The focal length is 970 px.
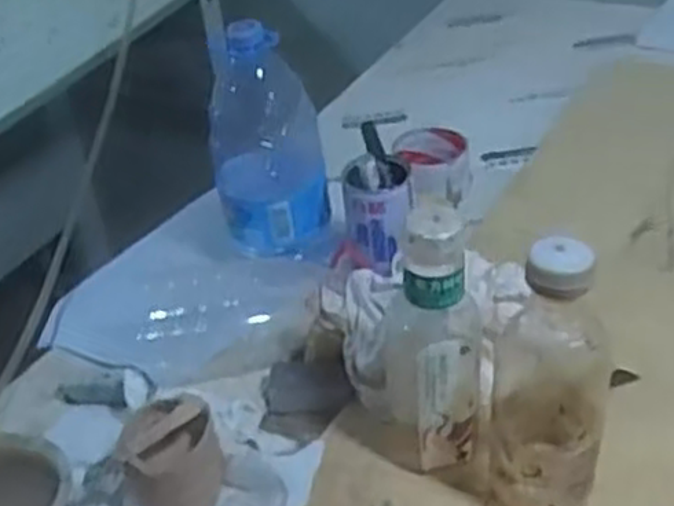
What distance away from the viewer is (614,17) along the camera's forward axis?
1.35m

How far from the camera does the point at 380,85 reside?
1.25 metres

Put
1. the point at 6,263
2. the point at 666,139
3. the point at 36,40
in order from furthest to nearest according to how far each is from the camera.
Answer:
the point at 6,263, the point at 36,40, the point at 666,139

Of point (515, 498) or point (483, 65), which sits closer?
point (515, 498)

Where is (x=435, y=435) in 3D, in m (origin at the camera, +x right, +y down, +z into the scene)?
(0.070, 0.130, 0.695)

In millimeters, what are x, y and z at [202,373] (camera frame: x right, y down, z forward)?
(-117, 105, 847)

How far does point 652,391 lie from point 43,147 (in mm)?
1322

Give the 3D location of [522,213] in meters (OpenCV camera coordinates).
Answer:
(0.183, -0.039, 0.966)

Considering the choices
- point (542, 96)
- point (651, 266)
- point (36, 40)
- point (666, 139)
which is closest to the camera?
point (651, 266)

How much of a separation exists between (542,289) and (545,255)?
2.4cm

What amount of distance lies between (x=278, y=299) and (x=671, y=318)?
1.132 feet

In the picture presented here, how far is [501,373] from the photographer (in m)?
0.64

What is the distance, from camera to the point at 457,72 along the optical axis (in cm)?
127.5

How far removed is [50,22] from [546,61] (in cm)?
78.0

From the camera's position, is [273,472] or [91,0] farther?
[91,0]

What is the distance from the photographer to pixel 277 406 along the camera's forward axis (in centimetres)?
80.8

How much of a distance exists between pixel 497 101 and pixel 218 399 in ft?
2.00

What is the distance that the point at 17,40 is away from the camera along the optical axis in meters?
1.48

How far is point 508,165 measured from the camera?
1.09m

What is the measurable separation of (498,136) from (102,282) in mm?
496

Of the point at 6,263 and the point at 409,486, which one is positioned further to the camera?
the point at 6,263

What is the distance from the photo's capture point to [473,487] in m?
0.70

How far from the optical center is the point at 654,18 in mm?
1340
